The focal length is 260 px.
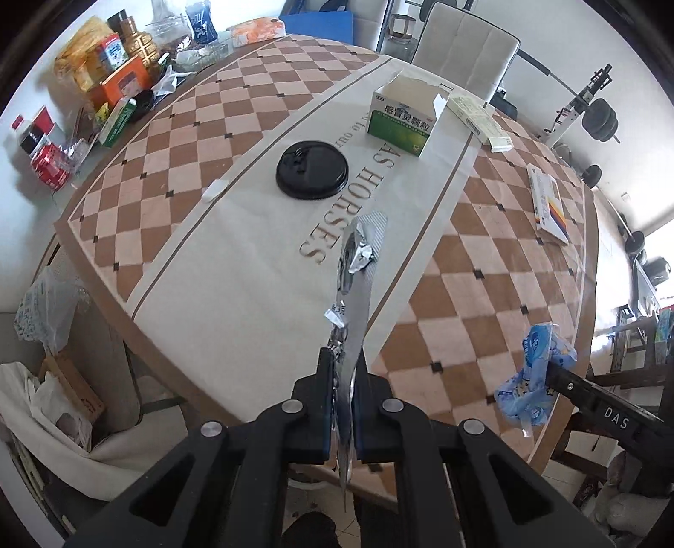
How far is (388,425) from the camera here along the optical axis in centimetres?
6.4

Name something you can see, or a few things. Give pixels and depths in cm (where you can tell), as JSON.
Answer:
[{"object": "pale flat box", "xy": [480, 120], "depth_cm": 43.3}, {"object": "white bag", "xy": [47, 406]}, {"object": "black cup lid", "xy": [312, 169], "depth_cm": 33.3}, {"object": "crumpled silver foil pouch", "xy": [358, 269]}, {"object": "white chair", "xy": [465, 43]}, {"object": "open green medicine box", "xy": [403, 118], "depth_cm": 33.8}]

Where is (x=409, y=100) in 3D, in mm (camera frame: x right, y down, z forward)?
(108, -262, 321)

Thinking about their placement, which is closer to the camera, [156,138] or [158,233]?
[158,233]

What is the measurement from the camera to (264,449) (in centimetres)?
5.1

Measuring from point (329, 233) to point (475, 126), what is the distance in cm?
40.8

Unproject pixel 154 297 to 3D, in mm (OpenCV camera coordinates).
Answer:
(-228, 26, 270)

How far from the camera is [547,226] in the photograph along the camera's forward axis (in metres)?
0.39

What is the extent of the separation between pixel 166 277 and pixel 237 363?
143 millimetres

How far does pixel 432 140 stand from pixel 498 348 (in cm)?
36.3

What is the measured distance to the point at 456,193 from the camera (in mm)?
373

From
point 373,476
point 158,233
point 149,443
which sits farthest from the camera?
point 149,443

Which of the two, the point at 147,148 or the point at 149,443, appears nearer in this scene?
the point at 147,148

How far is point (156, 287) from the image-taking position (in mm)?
274

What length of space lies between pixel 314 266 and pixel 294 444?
25.4cm

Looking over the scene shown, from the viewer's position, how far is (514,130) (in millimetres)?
485

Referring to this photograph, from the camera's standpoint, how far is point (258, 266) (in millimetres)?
299

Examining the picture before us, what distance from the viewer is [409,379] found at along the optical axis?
27.6 centimetres
